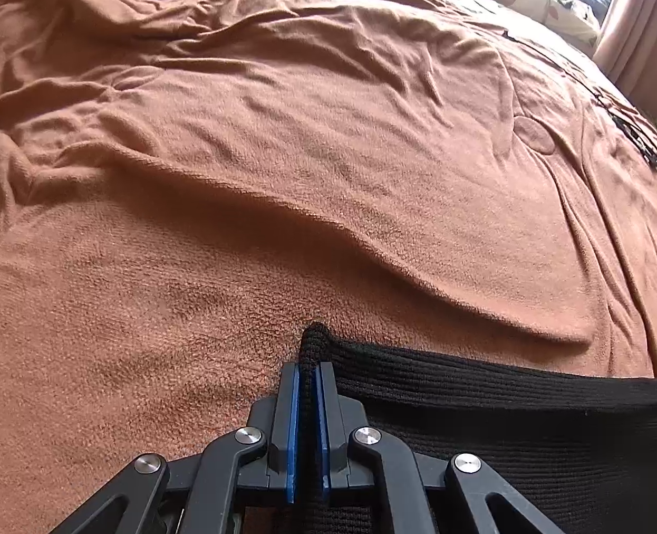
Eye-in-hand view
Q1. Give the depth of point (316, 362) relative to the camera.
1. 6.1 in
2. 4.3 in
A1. 2

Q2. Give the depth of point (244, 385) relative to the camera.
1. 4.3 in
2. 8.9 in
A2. 1

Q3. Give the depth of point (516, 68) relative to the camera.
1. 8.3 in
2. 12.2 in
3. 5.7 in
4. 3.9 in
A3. 2

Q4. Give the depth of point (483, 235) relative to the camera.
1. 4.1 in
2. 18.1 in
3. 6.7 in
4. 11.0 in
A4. 3

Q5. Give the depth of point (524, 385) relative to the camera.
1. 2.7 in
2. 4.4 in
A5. 2

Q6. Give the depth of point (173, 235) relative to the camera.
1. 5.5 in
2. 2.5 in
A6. 1

